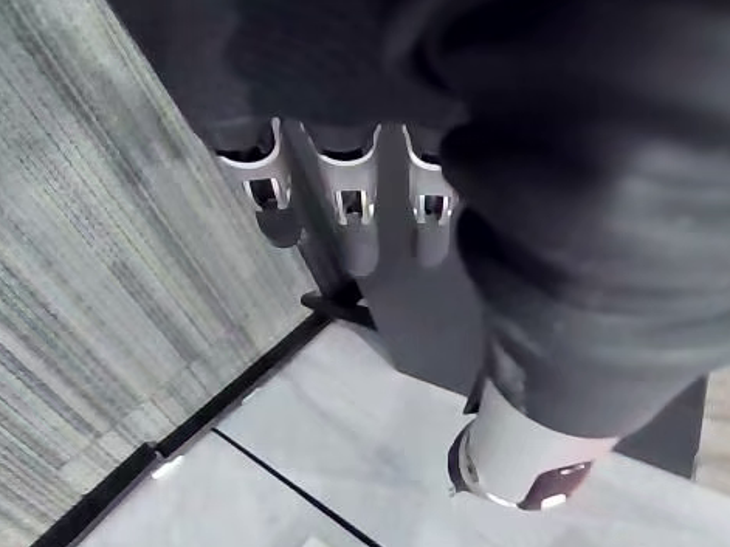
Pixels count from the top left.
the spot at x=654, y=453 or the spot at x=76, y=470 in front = spot at x=654, y=453
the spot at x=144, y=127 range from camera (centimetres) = 65.5
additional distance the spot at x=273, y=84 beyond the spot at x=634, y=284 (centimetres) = 2.1
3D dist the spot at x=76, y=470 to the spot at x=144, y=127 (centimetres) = 46.7
